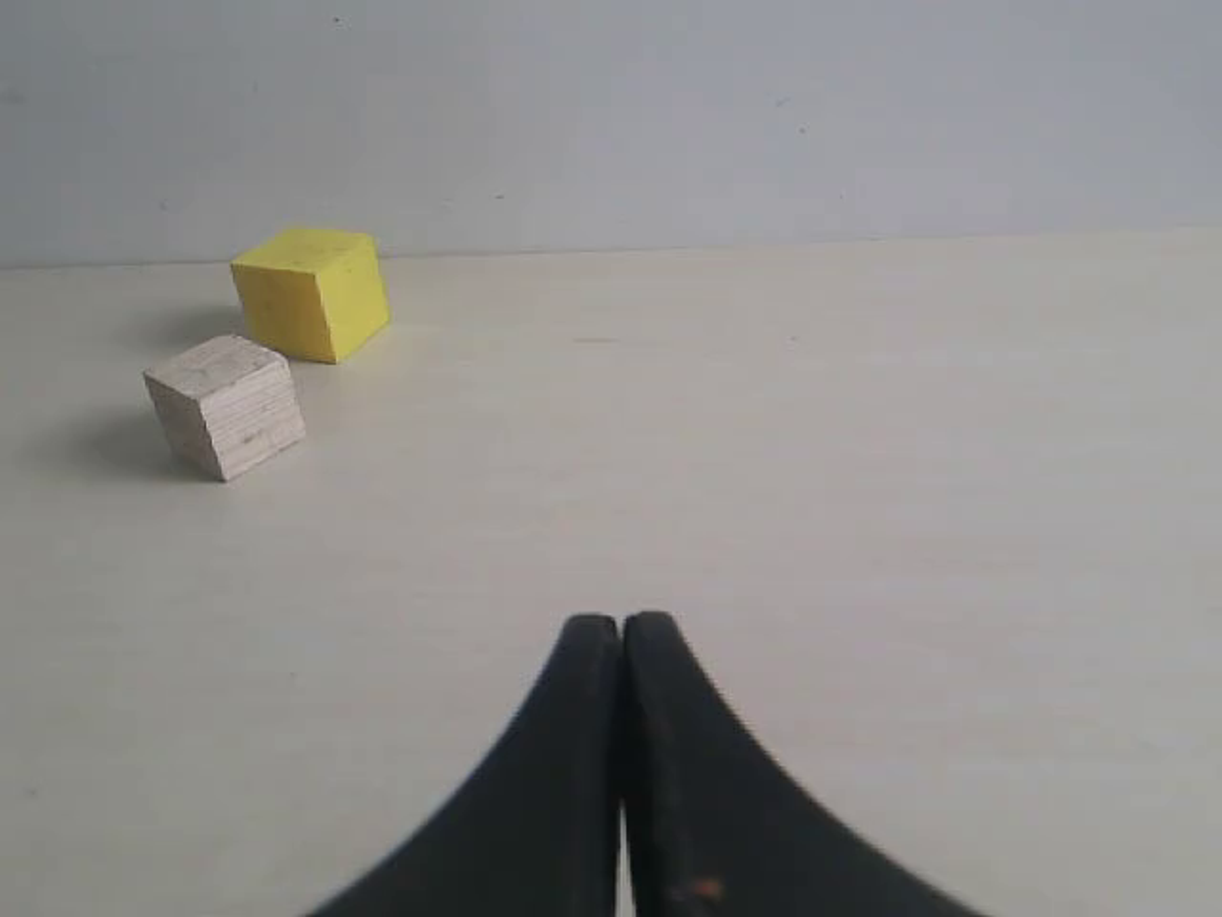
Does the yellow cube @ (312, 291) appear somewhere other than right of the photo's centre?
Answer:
yes
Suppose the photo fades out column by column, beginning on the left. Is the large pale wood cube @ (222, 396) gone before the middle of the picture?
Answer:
yes
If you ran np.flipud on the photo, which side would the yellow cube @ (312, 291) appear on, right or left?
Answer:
left
